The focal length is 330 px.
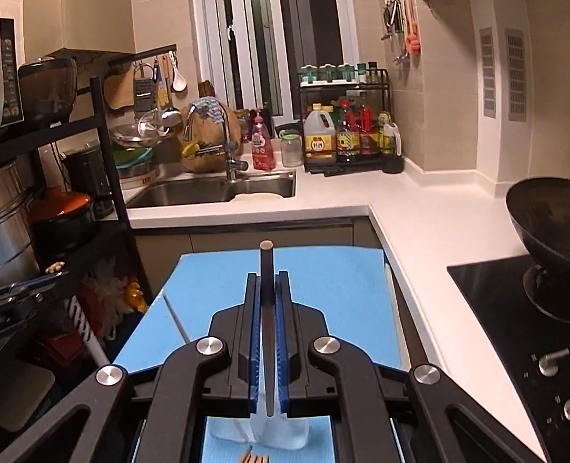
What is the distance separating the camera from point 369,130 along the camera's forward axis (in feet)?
4.27

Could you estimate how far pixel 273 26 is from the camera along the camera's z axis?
1335 millimetres

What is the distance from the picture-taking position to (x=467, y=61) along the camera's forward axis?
0.85 metres

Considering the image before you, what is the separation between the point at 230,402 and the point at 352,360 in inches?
1.25

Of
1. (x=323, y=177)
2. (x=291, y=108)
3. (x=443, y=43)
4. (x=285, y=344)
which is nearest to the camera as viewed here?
(x=285, y=344)

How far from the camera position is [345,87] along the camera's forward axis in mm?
1260

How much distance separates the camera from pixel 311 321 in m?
0.10

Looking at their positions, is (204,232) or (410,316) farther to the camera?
(204,232)

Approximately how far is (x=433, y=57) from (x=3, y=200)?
1.28m

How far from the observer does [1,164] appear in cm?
51.1

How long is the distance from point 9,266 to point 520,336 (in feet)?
3.45

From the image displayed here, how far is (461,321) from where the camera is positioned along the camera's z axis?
0.48 m

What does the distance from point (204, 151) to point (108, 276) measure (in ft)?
2.14

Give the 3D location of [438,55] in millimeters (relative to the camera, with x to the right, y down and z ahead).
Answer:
(515, -560, 858)

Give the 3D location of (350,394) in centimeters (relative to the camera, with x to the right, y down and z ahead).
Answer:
(1.5, 3.7, 6.6)

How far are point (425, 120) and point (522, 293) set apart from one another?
67.9cm

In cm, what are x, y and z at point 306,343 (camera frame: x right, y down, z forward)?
(0.6, 3.2, 8.8)

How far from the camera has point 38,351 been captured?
67.9 centimetres

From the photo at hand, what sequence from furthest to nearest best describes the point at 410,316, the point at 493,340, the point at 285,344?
the point at 410,316 > the point at 493,340 > the point at 285,344

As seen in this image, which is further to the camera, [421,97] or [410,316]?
[421,97]

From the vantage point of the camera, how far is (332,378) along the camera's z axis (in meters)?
0.07

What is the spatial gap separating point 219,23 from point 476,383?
169.6 centimetres

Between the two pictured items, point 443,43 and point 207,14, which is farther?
point 207,14
